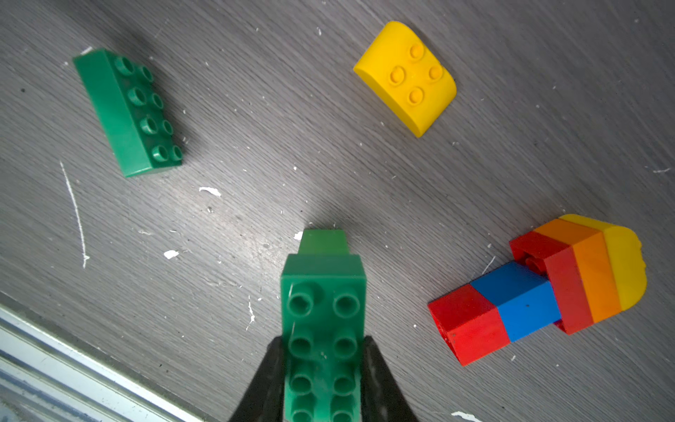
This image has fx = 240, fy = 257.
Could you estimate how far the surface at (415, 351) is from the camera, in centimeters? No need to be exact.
21 cm
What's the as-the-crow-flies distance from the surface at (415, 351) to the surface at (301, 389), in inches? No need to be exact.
6 in
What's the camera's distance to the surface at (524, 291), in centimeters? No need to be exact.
16 cm
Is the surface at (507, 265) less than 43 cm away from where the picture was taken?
yep
